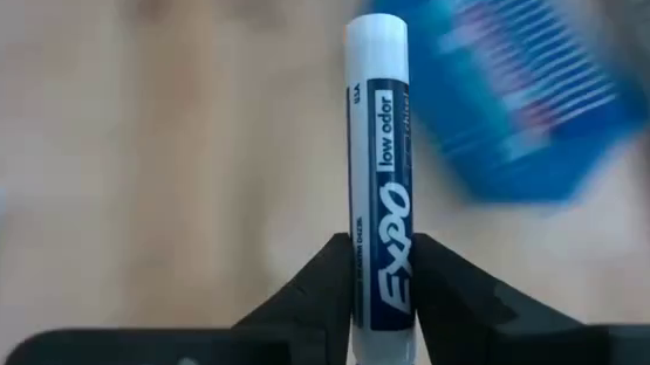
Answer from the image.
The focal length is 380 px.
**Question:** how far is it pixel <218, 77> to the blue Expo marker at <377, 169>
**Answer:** It comes to 12.5cm.

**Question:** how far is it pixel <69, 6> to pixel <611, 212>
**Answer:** It comes to 37.1cm.

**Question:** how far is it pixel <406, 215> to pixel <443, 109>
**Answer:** It comes to 13.1cm.

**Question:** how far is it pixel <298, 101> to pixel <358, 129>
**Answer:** It comes to 11.3cm.

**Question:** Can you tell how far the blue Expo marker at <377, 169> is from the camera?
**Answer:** Estimated at 9.3cm.

